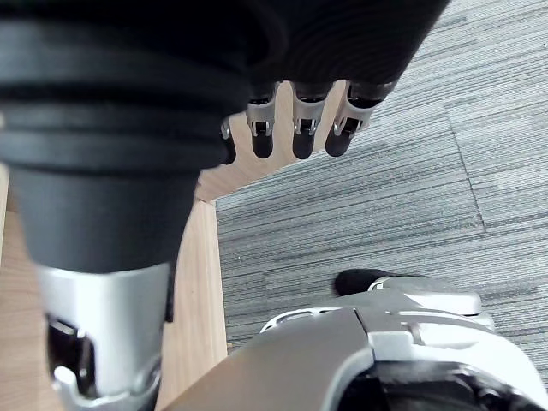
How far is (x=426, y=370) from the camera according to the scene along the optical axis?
0.287 ft

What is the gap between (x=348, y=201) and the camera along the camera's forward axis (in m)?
0.60

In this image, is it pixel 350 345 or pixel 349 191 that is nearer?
pixel 350 345

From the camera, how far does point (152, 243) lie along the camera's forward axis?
0.06 m

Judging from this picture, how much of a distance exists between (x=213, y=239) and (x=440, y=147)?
56.9cm

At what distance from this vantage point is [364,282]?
1.806 ft

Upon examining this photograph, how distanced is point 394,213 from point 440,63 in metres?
0.38

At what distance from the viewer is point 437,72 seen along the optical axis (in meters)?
0.60

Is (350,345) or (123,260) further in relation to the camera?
(350,345)

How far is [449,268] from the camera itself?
0.51 metres

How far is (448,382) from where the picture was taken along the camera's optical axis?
85 mm

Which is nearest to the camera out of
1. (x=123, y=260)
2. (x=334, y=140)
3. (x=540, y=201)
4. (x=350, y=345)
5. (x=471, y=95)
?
(x=123, y=260)

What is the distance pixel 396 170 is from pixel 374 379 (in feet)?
1.89

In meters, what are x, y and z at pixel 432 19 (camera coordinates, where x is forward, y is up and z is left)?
(0.066, 0.051, -0.043)

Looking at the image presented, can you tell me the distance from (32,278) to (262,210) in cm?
46.9

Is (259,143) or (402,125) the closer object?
(259,143)

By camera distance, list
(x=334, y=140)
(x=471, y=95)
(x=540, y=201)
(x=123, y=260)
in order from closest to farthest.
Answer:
(x=123, y=260) → (x=334, y=140) → (x=540, y=201) → (x=471, y=95)

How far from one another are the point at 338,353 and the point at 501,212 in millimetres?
602

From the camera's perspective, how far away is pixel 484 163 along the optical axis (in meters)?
0.53

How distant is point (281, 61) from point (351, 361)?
0.09 meters

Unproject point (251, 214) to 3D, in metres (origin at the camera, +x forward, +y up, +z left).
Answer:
(0.672, 0.002, 0.039)

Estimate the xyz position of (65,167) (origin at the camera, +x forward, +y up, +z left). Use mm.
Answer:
(46, 9, 36)

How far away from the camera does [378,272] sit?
546 millimetres
